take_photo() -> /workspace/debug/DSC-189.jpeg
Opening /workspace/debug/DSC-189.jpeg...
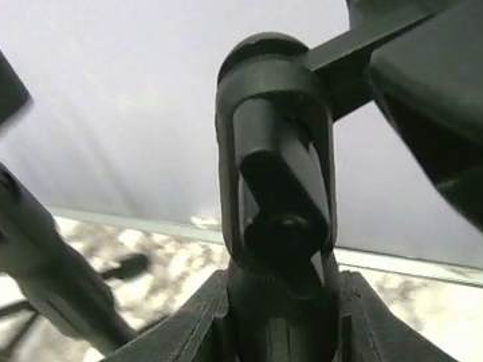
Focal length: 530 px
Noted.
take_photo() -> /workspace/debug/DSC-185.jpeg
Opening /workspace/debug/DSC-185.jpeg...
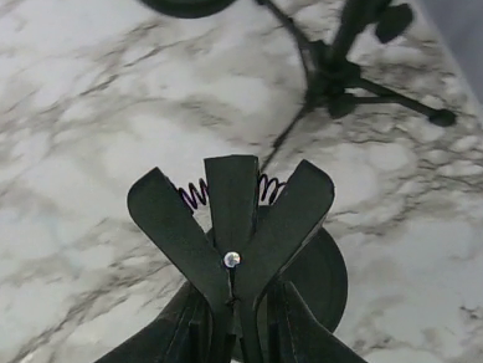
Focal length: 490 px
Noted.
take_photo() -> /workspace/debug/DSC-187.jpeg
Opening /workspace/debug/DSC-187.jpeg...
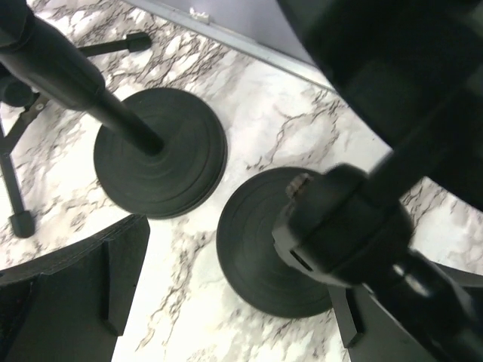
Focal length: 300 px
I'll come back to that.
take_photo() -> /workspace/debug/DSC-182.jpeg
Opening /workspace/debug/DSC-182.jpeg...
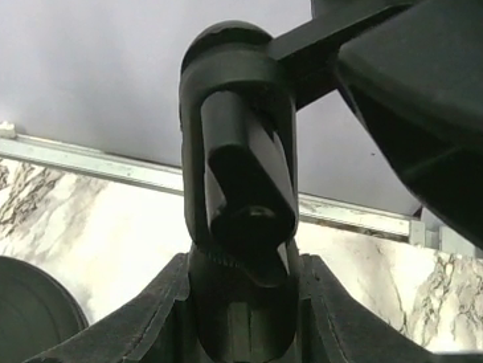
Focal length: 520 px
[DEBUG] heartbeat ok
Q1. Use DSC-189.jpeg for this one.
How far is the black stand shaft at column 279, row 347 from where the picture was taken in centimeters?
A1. 11.4

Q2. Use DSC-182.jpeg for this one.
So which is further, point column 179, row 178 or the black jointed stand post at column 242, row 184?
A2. point column 179, row 178

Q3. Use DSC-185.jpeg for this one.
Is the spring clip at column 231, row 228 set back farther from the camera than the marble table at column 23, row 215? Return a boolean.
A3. False

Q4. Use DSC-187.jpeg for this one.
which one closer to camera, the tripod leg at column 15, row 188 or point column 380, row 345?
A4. point column 380, row 345

